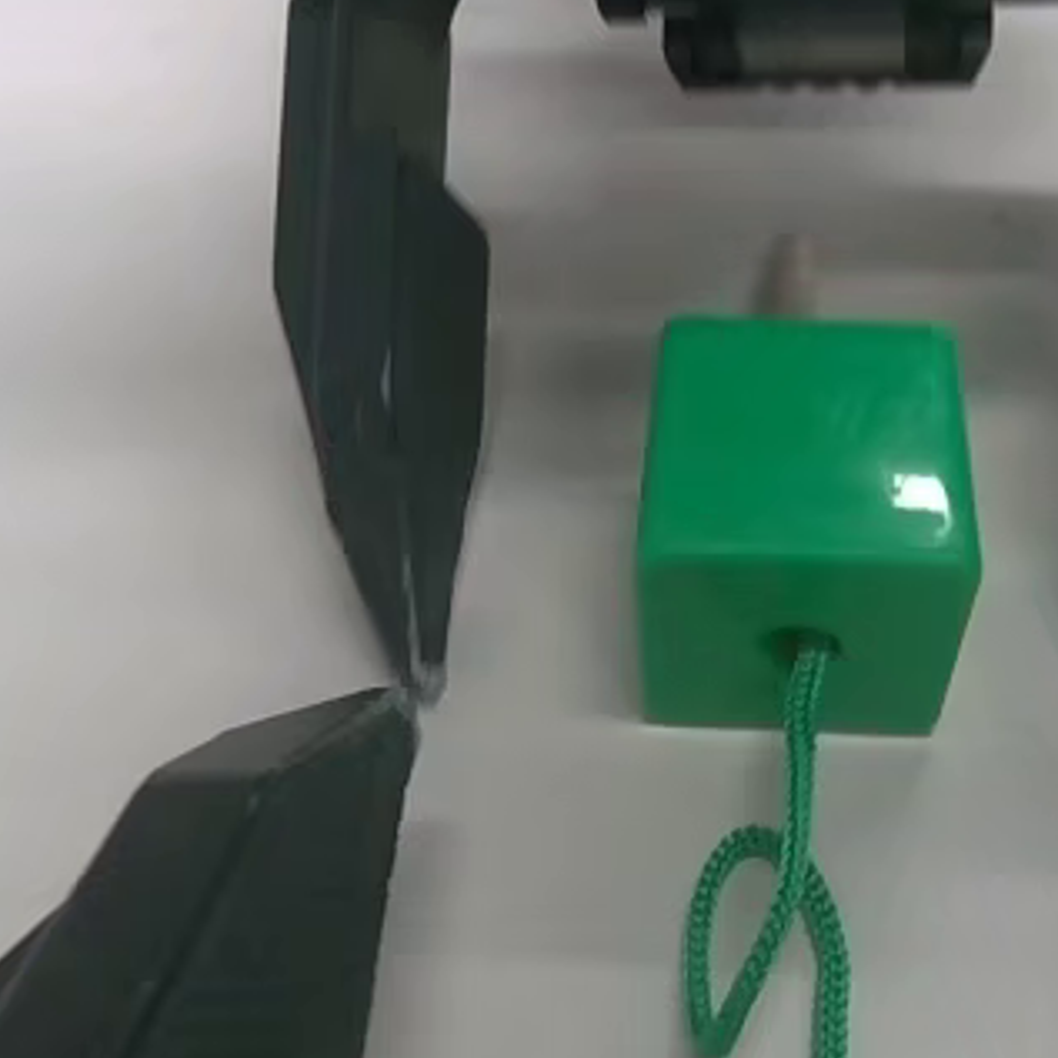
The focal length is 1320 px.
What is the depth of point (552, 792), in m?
0.125
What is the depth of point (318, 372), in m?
0.122
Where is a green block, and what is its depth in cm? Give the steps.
Position in the image: (809, 505)
Endpoints: (643, 518), (976, 530)
Size in pixels = √((976 - 643)² + (530 - 518)²) = 333 px
Real size ≈ 2.8 cm
Distance from the camera = focal length × real size / size in pixels = 1320 × 2.8 / 333 = 11.1 cm
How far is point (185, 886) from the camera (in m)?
0.066
